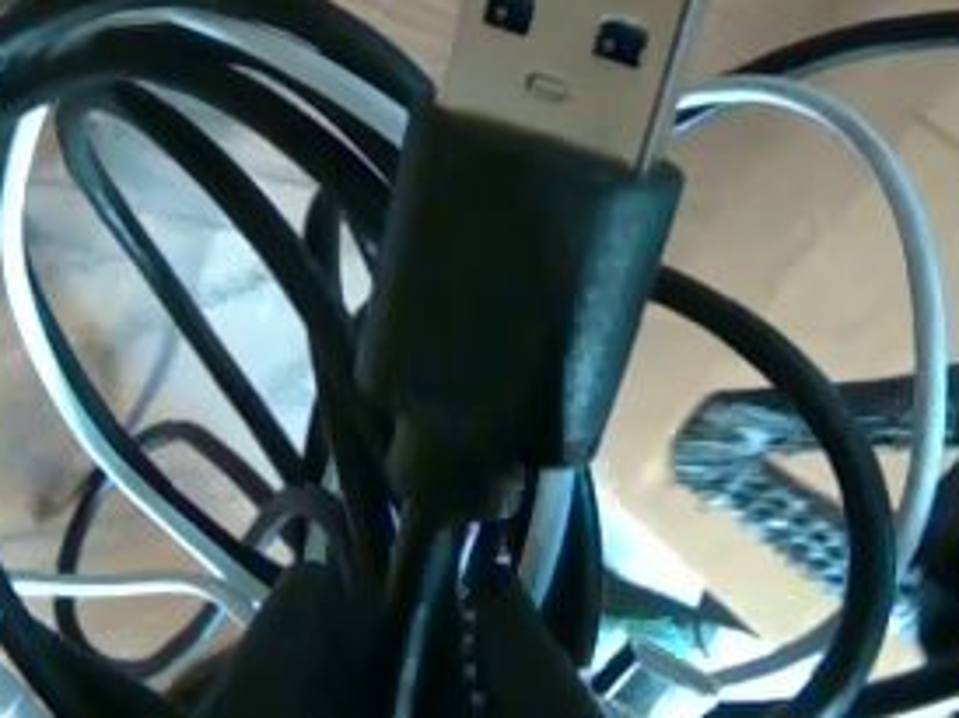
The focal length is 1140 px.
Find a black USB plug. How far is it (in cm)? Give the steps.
Pixel: (540, 190)
Opposite edges: (401, 174), (666, 240)
Span in pixels = √((666 − 401)² + (240 − 174)²) = 273 px
Real span ≈ 2.3 cm
Depth = focal length × real span ÷ span in pixels = 1140 × 2.3 ÷ 273 = 9.6 cm
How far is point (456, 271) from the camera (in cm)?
9.5
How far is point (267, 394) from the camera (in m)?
0.270
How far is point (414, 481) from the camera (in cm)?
9.6
